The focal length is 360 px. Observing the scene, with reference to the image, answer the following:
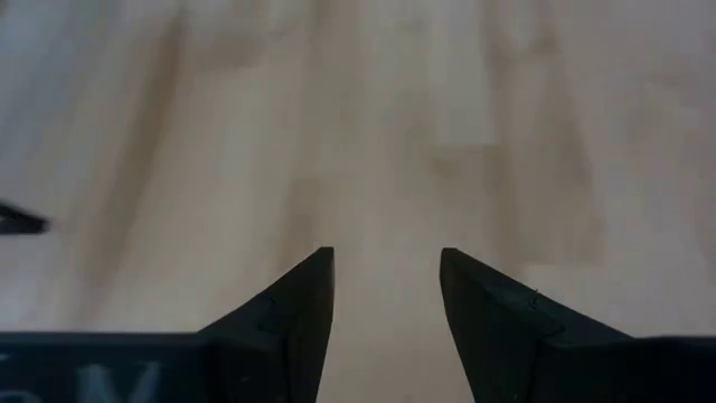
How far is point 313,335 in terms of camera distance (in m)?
0.08

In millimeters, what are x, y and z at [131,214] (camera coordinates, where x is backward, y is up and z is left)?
(-252, -7, 160)

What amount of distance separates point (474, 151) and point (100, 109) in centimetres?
30.3

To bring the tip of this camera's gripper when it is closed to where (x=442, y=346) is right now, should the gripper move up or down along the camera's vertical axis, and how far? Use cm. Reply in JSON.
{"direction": "down", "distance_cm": 5.6}

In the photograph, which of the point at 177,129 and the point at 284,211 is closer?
the point at 284,211

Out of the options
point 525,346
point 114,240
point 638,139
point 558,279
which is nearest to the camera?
point 525,346

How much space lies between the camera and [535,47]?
0.26m

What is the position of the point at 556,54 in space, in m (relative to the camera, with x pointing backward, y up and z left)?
(-0.257, 0.108, -0.141)

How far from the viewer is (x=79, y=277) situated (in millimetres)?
237

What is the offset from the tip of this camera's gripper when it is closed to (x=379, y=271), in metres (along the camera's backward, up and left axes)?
(-0.101, -0.020, -0.001)

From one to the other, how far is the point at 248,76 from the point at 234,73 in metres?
0.01

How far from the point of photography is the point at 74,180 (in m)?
0.27

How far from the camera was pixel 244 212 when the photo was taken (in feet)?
0.79

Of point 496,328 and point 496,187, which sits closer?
point 496,328

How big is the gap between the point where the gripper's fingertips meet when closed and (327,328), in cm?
2.8

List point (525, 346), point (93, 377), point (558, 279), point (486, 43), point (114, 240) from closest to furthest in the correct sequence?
point (93, 377) < point (525, 346) < point (558, 279) < point (114, 240) < point (486, 43)

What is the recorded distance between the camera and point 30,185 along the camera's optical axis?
0.28 meters

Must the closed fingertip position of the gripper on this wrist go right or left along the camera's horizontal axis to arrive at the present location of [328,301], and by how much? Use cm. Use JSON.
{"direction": "left", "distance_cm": 1.8}

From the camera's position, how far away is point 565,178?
0.717 ft

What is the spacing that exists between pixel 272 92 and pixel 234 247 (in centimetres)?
12.6

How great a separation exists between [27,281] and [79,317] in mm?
54

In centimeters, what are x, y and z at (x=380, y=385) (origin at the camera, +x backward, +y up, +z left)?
(-18.7, -9.4, -1.1)

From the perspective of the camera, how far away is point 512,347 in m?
0.07

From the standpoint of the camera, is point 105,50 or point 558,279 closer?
point 558,279

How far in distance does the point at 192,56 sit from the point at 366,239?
22.9 centimetres

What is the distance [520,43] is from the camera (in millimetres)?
266

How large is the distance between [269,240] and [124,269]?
9.8cm
